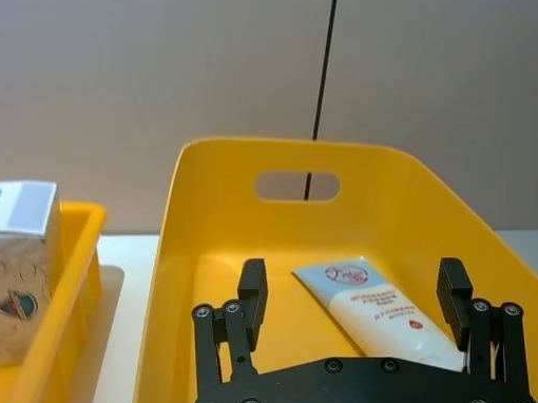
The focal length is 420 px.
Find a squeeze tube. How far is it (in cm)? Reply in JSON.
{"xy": [381, 313], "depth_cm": 30.3}
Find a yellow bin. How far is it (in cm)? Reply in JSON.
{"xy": [200, 210], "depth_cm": 35.6}
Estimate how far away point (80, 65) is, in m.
0.325
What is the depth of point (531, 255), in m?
0.483
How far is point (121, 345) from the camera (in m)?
0.292
